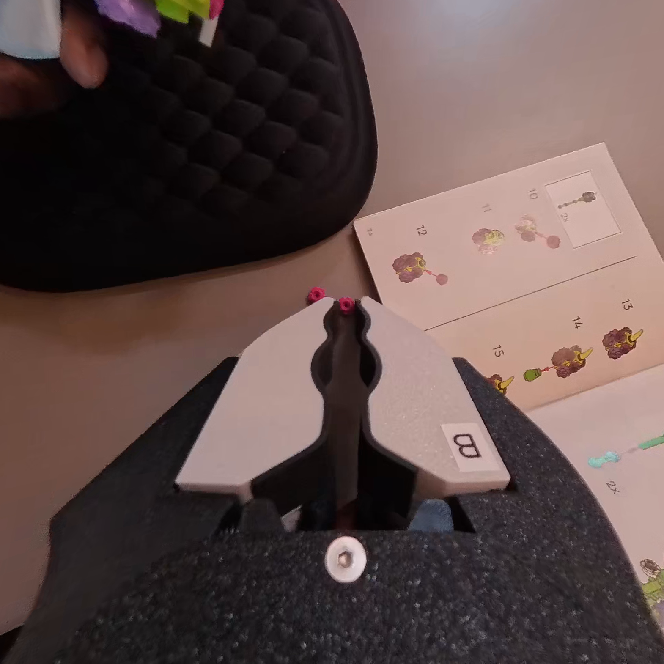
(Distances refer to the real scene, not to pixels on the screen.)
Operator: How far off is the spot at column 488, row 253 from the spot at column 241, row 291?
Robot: 10.7cm
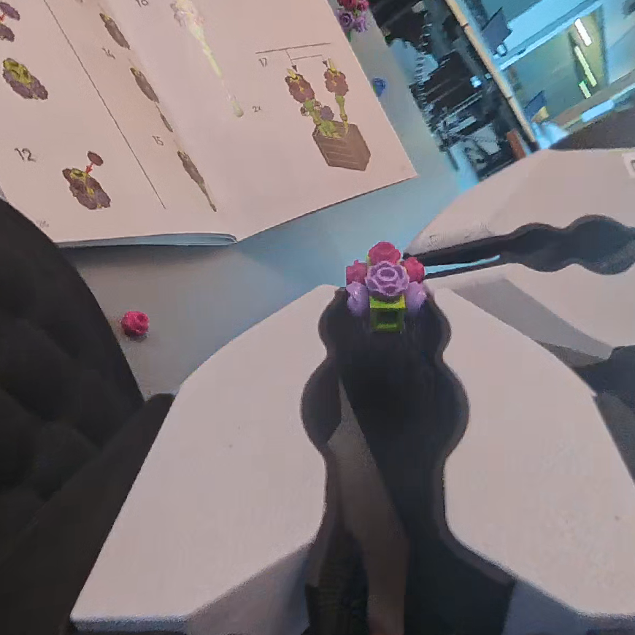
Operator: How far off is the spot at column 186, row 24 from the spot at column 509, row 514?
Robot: 25.3cm
